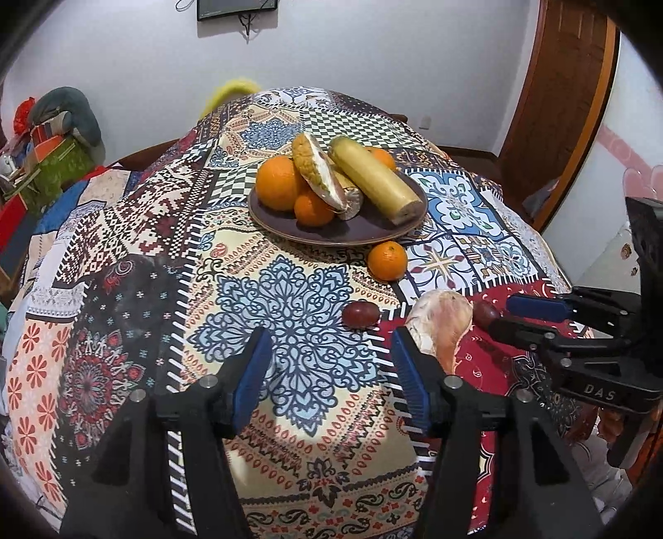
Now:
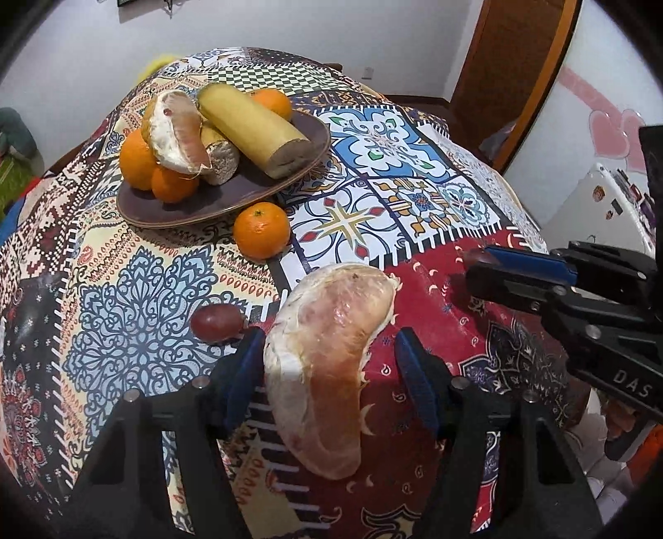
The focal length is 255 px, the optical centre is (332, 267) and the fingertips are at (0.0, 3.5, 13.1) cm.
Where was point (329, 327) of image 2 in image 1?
[441, 324]
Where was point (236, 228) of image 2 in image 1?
[371, 256]
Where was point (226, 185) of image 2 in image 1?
[350, 221]
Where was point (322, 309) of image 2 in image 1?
[438, 314]
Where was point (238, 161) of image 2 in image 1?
[361, 205]
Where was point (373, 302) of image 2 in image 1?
[462, 314]
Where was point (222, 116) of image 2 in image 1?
[357, 168]
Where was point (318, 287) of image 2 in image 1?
[436, 300]
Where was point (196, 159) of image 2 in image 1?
[343, 198]
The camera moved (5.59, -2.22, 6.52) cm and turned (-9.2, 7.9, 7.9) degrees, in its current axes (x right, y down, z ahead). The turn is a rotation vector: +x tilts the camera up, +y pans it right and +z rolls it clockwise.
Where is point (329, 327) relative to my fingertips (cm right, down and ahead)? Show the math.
Same point in image 1: (441, 324)
Lens distortion: too large to triangulate
Depth ≈ 10.8 cm
Right of the camera = (x - centre x) * depth / focal length = (329 - 332) * 10.8 / 255 = -0.1 cm
Down from the camera = (y - centre y) * depth / focal length = (327 - 267) * 10.8 / 255 = 2.5 cm
From the fingertips = (right, down, depth) - fingertips = (-0.1, 2.5, 10.8) - (0.0, 3.5, 13.1) = (-0.1, -1.0, -2.3) cm
Is that point where the fingertips would close? maybe
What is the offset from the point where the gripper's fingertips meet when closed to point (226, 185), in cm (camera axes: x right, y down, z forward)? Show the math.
Same point in image 1: (350, 221)
Lens distortion: too large to triangulate
Depth ≈ 17.4 cm
Right of the camera ≈ -8.0 cm
Down from the camera ≈ -6.2 cm
From the fingertips = (right, down, depth) - fingertips = (-8.0, -6.2, 17.4) - (0.0, 3.5, 13.1) = (-8.0, -9.7, 4.3) cm
Is that point where the fingertips would close? no
